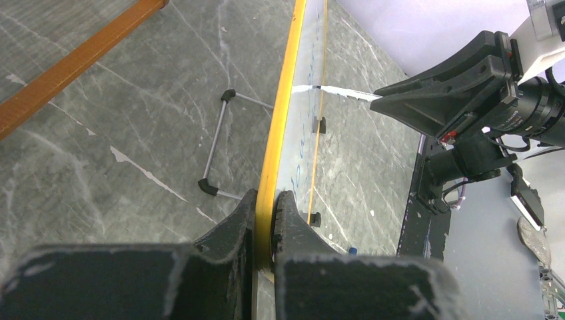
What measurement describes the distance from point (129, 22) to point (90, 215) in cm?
23.9

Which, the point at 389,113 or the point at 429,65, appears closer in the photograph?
the point at 389,113

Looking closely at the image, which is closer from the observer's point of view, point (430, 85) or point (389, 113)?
point (430, 85)

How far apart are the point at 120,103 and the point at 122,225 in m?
0.138

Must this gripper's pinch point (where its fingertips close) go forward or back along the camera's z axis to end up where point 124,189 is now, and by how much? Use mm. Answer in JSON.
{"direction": "forward", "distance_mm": 148}

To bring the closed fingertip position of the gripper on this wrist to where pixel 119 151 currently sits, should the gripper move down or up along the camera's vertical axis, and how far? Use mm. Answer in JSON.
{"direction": "up", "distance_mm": 28}

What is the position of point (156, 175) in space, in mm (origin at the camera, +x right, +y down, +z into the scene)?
(-139, 15, 319)

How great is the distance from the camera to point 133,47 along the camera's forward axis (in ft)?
1.159

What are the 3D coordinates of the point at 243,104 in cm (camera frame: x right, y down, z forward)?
(-5.5, -8.3, 41.5)

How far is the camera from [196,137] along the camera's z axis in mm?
360

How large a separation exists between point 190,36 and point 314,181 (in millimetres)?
277

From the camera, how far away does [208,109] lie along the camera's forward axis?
382 mm

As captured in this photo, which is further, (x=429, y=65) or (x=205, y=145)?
(x=429, y=65)

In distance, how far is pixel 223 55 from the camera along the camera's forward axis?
1.395 ft

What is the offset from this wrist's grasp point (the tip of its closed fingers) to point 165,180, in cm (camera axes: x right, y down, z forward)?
(-12.4, 0.3, 17.3)

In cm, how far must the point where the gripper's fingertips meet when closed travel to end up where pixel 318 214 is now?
27.2

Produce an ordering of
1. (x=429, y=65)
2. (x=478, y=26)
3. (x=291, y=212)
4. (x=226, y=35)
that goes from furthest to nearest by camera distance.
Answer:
(x=429, y=65)
(x=478, y=26)
(x=226, y=35)
(x=291, y=212)

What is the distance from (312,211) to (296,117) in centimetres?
28.1

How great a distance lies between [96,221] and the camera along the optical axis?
27.6cm

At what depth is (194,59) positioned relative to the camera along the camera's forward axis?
39.6cm

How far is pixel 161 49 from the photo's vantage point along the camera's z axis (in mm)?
373

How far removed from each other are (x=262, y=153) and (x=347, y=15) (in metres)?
0.458

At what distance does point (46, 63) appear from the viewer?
29.6cm

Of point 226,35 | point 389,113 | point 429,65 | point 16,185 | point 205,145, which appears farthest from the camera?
point 429,65

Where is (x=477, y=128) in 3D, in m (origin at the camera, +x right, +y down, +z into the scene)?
(0.194, -0.033, 0.281)

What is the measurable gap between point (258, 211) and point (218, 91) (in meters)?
0.323

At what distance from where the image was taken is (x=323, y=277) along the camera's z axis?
0.031 m
